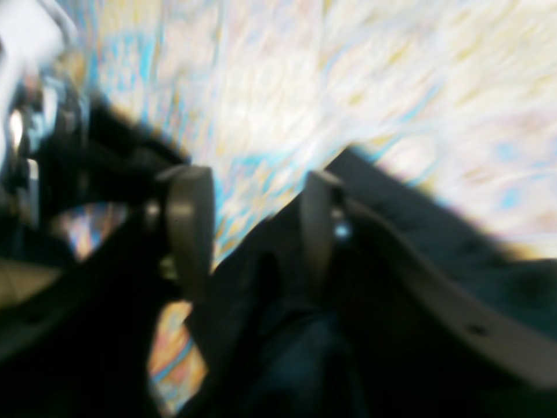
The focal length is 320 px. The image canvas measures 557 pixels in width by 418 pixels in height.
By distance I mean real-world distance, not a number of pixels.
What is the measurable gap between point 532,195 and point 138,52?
1.237ft

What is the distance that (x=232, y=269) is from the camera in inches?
9.66

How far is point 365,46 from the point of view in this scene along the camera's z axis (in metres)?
0.27

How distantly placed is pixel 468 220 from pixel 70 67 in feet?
1.46

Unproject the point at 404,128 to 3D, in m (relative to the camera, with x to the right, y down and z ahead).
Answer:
(0.092, -0.059, 0.241)

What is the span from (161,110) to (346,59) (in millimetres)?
180

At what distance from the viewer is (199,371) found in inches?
9.08

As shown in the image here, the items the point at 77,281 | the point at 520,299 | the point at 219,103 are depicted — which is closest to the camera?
the point at 77,281

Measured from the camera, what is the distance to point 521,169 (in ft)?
0.70

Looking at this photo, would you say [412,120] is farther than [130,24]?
No

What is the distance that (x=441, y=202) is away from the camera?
0.22 m

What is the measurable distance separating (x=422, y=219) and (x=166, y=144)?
22.1cm

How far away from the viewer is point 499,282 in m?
0.20

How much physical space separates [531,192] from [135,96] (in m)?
0.35

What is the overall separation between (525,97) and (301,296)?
0.657 ft

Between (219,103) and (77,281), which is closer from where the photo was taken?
(77,281)

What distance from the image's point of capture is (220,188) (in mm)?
268

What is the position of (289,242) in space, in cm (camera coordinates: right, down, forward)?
(0.7, 2.5, 23.4)

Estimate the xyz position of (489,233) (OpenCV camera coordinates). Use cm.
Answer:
(13.1, 1.5, 20.9)

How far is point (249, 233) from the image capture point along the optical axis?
250 millimetres

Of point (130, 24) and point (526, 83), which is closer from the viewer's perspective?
point (526, 83)

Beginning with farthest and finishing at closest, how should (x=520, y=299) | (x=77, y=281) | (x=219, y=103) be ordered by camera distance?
1. (x=219, y=103)
2. (x=520, y=299)
3. (x=77, y=281)

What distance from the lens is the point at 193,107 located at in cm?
30.0
